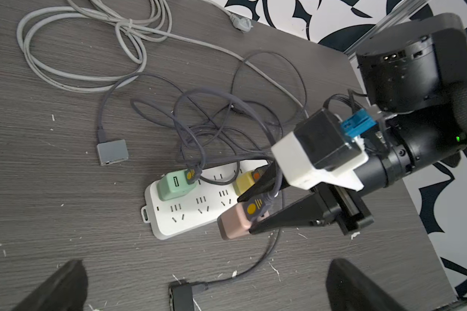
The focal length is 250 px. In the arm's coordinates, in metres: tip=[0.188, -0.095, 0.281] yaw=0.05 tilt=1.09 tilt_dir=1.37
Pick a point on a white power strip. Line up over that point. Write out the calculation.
White power strip: at (176, 215)
Where the gripper would land: (106, 293)
Gap right in the picture ≈ 0.072 m
Gap up in the picture ≈ 0.086 m
Picture right, in the arm's axes = (cos(yaw), sin(yaw)) = (cos(0.05), sin(0.05)) = (0.999, 0.050)
Picture up, in the arm's axes = (-sin(yaw), cos(yaw)) = (-0.050, 0.999)
Move = gap right × picture right + gap up × picture up = 0.072 × (0.999, 0.050) + 0.086 × (-0.050, 0.999) = (0.068, 0.090) m
New position = tip + move = (0.188, -0.095) + (0.068, 0.090) = (0.256, -0.005) m
Length of the move = √(0.068² + 0.090²) = 0.113 m
Lined up to begin with (within 0.02 m)? 0.113 ≥ 0.02, so no
